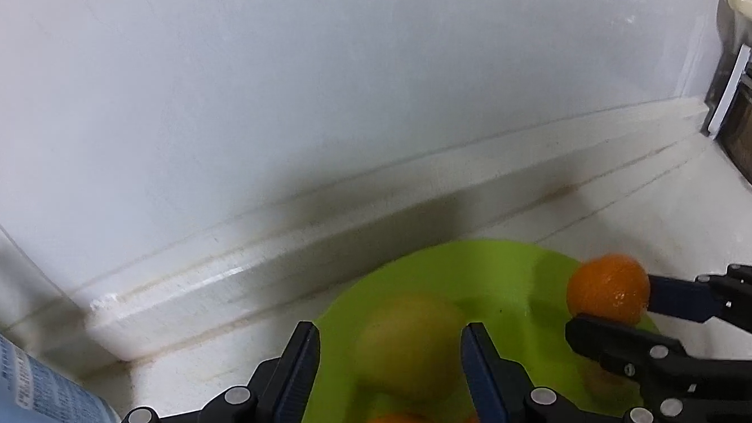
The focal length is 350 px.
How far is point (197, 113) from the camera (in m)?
0.112
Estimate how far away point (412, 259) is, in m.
0.190
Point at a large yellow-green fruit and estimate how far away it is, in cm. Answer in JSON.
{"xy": [408, 343], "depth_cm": 13.9}
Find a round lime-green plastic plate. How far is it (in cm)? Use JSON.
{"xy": [511, 287], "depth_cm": 18.4}
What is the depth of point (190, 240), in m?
0.152
